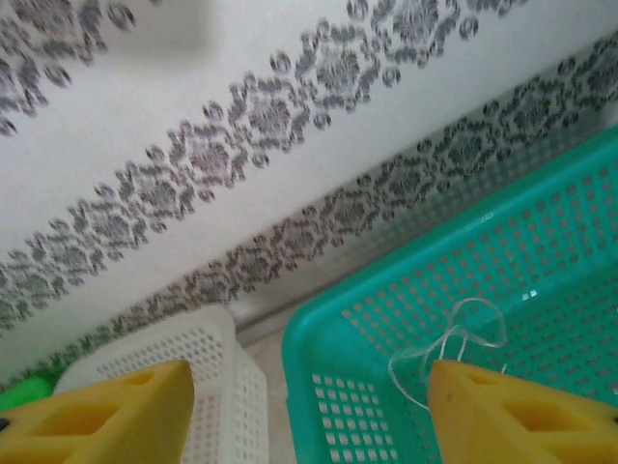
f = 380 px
To place the teal basket at (533,250) at the white basket at (228,430), which direction across the image would it travel, left or right?
Options: right | left
left
Assuming the teal basket at (533,250) stays put, should the white basket at (228,430) be carried down or up in the picture to reach it?
Options: down | up
up
